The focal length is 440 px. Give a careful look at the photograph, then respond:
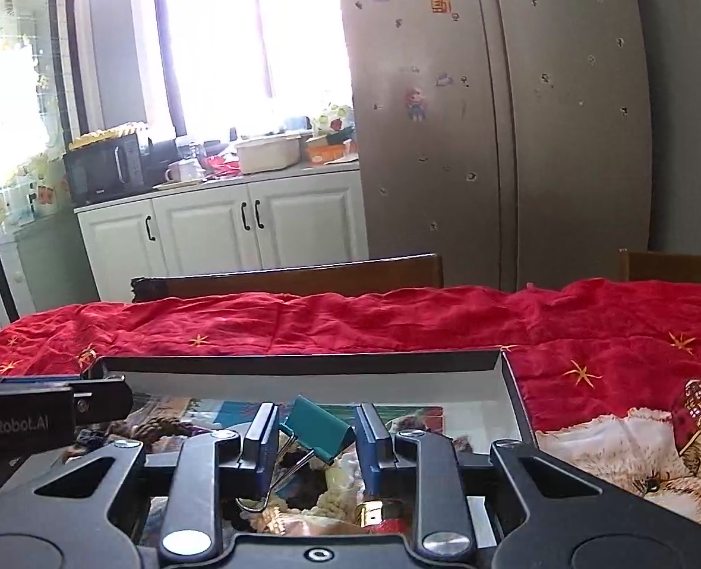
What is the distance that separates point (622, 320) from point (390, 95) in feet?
3.161

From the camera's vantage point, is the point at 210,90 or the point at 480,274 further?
the point at 210,90

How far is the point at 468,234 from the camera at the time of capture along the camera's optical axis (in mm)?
1254

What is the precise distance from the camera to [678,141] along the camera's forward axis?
1.000 m

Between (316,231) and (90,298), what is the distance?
51.01 inches

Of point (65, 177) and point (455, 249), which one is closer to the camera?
point (455, 249)

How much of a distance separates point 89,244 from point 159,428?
1970 mm

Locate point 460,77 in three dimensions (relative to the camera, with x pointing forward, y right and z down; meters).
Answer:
(1.099, 0.307, -0.569)

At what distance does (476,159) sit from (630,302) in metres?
0.869

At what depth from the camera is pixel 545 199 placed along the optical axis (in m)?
1.182

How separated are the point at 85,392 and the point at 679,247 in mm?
1457

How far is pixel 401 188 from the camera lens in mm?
1239

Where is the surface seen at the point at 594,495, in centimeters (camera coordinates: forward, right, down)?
(6.6, 4.6, 3.8)

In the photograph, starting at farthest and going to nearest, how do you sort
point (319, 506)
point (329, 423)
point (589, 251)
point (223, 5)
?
point (223, 5) → point (589, 251) → point (319, 506) → point (329, 423)

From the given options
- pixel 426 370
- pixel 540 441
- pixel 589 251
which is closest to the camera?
pixel 540 441

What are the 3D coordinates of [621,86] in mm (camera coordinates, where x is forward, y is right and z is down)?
(1032, 805, -587)

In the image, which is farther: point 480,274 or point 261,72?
point 261,72

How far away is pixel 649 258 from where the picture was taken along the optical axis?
19.57 inches

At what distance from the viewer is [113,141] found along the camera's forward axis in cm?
165.0

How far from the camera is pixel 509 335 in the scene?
374 millimetres

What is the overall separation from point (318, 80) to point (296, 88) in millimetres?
111

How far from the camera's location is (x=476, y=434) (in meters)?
0.258

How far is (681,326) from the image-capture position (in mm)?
335
